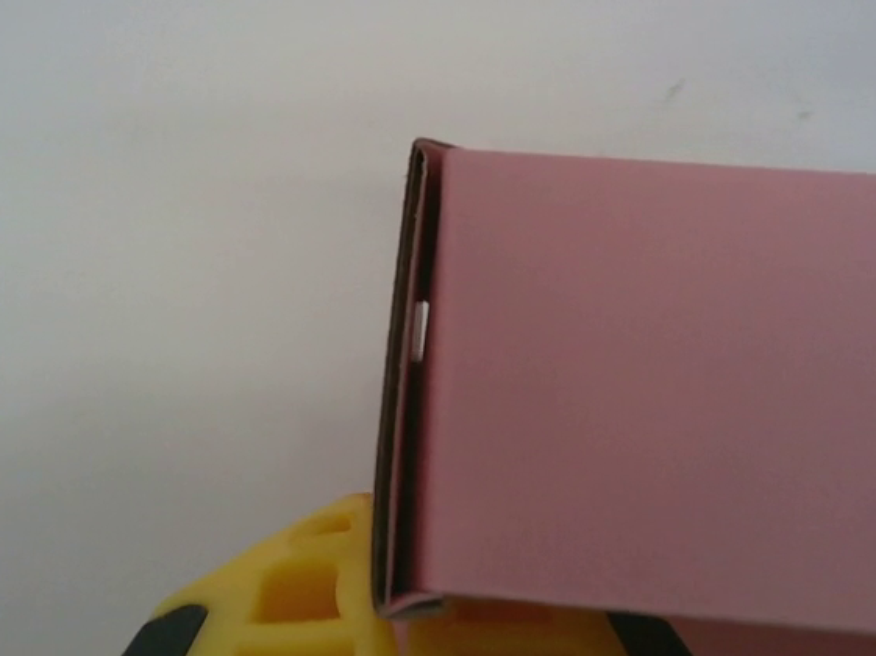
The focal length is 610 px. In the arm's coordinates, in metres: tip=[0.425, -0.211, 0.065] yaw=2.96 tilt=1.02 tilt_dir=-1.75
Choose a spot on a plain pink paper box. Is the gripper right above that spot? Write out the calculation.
Plain pink paper box: at (656, 402)
Where the gripper would land: (411, 533)
Gap right in the picture ≈ 0.026 m
Gap up in the picture ≈ 0.004 m
Picture right, in the arm's axes = (cos(yaw), sin(yaw)) = (cos(2.96), sin(2.96)) = (-0.984, 0.181)
Picture up, in the arm's axes = (-sin(yaw), cos(yaw)) = (-0.181, -0.984)
Move = gap right * picture right + gap up * picture up = 0.026 * (-0.984, 0.181) + 0.004 * (-0.181, -0.984) = (-0.026, 0.001) m
Goal = tip + move = (0.425, -0.211) + (-0.026, 0.001) = (0.399, -0.210) m
Length of the move = sqrt((-0.026)^2 + 0.001^2) = 0.026 m
Lined up (within 0.02 m)? 0.026 >= 0.02, so no
